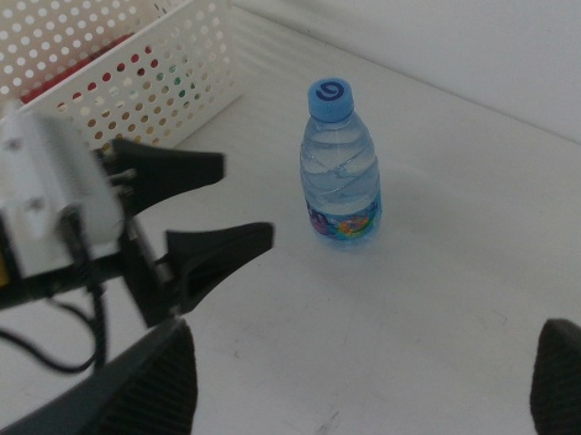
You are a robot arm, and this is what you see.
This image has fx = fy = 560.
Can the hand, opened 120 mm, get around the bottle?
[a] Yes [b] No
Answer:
[a] Yes
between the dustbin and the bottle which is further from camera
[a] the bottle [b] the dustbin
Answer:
[b] the dustbin
